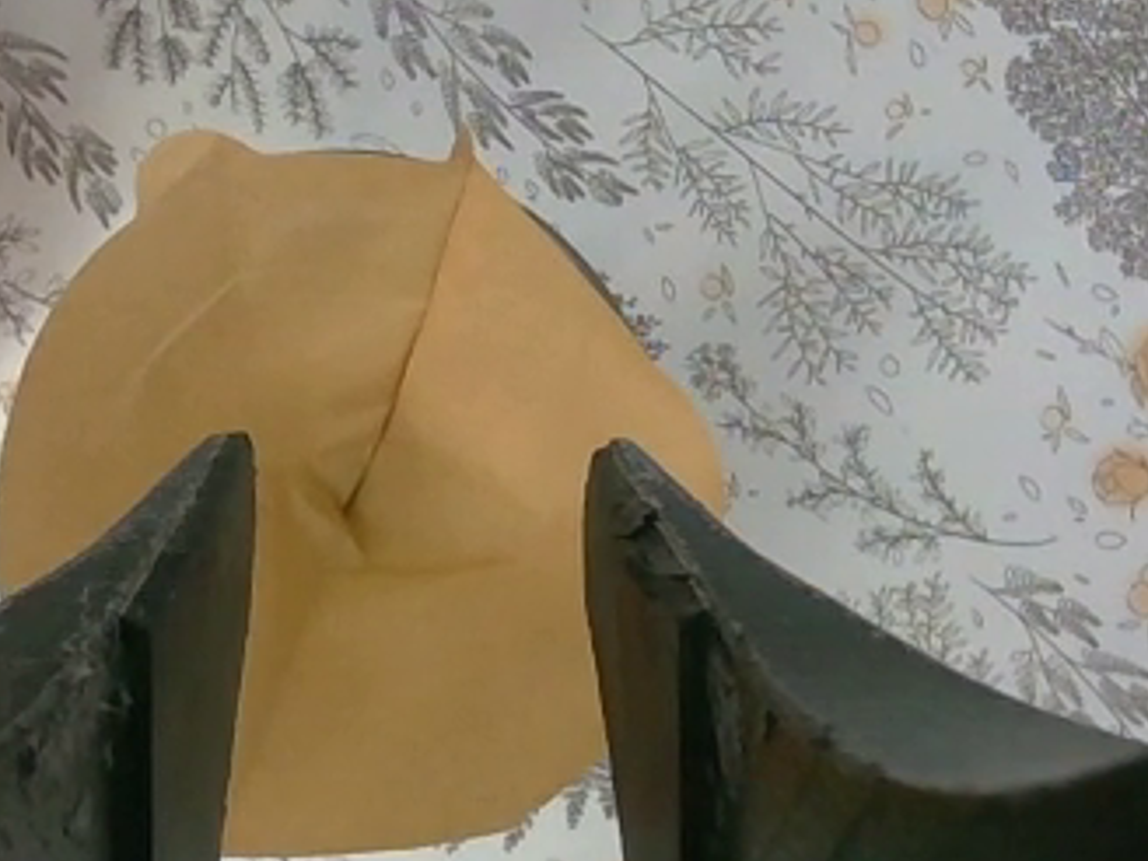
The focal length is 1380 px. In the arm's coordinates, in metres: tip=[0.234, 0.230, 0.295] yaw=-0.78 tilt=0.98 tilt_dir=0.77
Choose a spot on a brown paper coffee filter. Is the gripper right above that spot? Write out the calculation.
Brown paper coffee filter: at (365, 313)
Where the gripper would land: (404, 456)
Offset right in the picture ≈ -0.006 m
Offset up in the picture ≈ 0.025 m
Picture right, in the arm's axes = (cos(yaw), sin(yaw)) = (cos(-0.78), sin(-0.78)) = (0.711, -0.703)
Picture up, in the arm's axes = (-sin(yaw), cos(yaw)) = (0.703, 0.711)
Move = offset right * picture right + offset up * picture up = -0.006 * (0.711, -0.703) + 0.025 * (0.703, 0.711) = (0.013, 0.022) m
Target = tip + move = (0.234, 0.230) + (0.013, 0.022) = (0.247, 0.252) m
Distance to move = sqrt(0.013^2 + 0.022^2) = 0.026 m
Lined up (within 0.02 m)? 0.026 >= 0.02, so no
